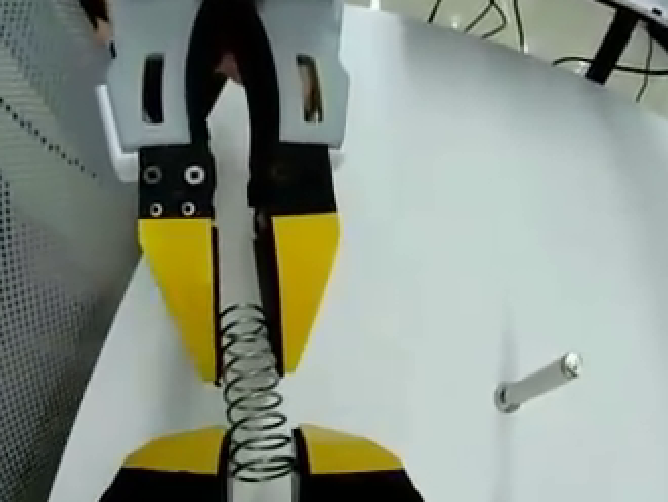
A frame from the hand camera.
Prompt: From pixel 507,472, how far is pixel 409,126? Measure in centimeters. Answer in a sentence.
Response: The segment joining pixel 507,472 and pixel 409,126 has a length of 24 centimeters.

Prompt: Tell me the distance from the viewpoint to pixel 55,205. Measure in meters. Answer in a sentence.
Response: The camera is separated from pixel 55,205 by 0.20 meters.

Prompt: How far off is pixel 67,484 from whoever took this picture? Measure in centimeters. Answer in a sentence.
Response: Measured from the camera, pixel 67,484 is 15 centimeters away.

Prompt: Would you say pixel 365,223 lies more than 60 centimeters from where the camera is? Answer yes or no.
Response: No

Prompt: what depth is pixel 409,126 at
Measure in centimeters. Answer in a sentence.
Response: In this image, the depth of pixel 409,126 is roughly 31 centimeters.

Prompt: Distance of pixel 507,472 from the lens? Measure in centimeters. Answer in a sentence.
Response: In camera coordinates, pixel 507,472 has a depth of 19 centimeters.

